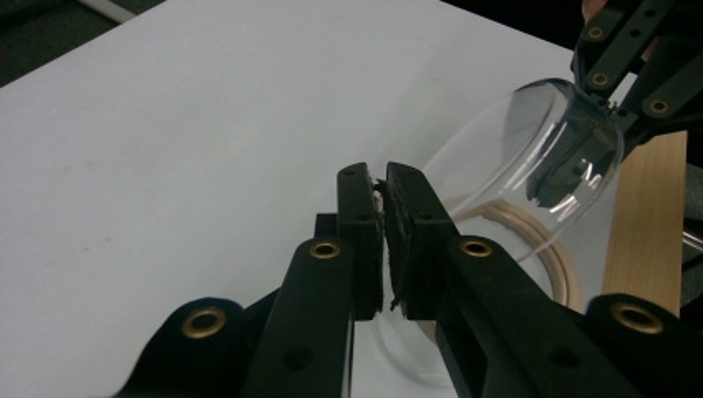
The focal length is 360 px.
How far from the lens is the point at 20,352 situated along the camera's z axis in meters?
0.201

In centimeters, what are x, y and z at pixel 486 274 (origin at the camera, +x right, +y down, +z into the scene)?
(2.5, 1.4, 6.7)

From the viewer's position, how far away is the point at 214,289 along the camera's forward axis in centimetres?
23.4

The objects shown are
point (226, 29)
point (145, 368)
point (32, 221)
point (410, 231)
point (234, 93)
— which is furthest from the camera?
point (226, 29)

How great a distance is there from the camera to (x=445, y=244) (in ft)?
0.255

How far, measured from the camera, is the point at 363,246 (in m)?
0.083

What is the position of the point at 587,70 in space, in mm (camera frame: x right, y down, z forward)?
(98, -54, 148)

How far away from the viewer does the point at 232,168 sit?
0.946 feet

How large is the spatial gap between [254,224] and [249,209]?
0.014 metres

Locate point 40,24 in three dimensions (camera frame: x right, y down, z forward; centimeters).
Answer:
(-91.6, -51.6, 105.4)

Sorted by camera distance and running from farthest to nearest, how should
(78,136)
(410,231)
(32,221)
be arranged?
1. (78,136)
2. (32,221)
3. (410,231)

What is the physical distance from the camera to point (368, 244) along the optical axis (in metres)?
0.082

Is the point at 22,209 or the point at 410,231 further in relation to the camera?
the point at 22,209

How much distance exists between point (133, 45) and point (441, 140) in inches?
12.53

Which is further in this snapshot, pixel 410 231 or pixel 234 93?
pixel 234 93

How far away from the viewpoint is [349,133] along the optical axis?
12.83 inches

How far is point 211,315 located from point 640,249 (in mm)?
352

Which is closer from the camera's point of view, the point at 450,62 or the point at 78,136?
the point at 78,136

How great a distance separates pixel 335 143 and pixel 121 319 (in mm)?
202

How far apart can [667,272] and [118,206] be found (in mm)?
425

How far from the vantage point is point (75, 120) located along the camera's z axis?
0.296 meters

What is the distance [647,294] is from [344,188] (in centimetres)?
29.5

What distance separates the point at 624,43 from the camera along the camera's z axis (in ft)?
0.458
